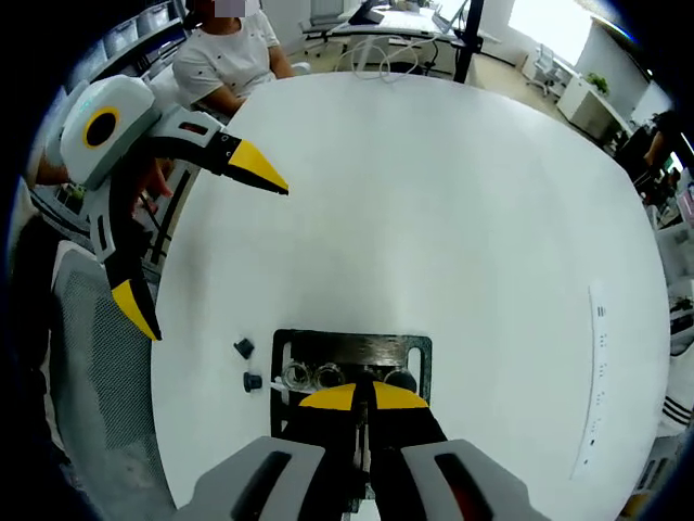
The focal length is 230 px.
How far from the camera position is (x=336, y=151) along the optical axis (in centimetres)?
26.3

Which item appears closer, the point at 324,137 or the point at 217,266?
the point at 217,266

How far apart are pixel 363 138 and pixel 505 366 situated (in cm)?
31.7

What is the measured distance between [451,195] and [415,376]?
19.4 cm

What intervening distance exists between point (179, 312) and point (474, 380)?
1.039ft

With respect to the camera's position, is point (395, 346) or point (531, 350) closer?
point (395, 346)

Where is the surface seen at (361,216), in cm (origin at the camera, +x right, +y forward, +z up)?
(0.4, 23.0, 5.9)

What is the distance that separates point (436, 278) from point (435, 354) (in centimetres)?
7.0

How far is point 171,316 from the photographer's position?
7.93 inches

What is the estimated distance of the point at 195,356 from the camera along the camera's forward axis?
0.187m

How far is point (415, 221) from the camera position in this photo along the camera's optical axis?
0.226 m

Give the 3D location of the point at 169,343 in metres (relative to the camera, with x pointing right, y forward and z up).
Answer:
(-0.217, 0.191, -0.080)

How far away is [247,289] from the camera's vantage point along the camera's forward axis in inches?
8.24

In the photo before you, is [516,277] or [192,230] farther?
[192,230]

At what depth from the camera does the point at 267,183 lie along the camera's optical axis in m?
0.138

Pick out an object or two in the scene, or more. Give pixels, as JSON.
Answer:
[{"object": "thin white strip", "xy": [596, 327]}, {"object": "mesh chair", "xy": [99, 370]}]

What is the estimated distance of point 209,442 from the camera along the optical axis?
0.156m

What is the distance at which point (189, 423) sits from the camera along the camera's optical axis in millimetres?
162
